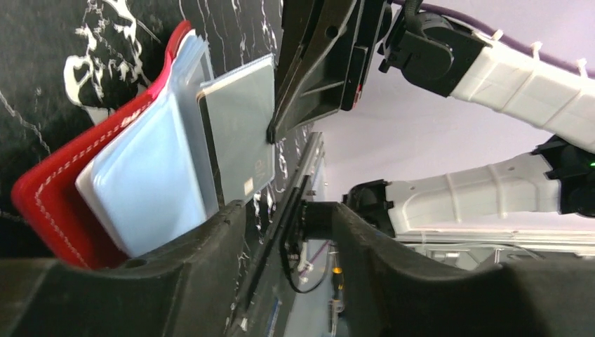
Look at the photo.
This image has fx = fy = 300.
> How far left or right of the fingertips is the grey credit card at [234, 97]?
Something like 2.7 centimetres left.
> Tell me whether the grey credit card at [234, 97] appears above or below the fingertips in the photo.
In the photo, the grey credit card at [234, 97] is above the fingertips.
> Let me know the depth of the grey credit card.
That's 15.5 centimetres.
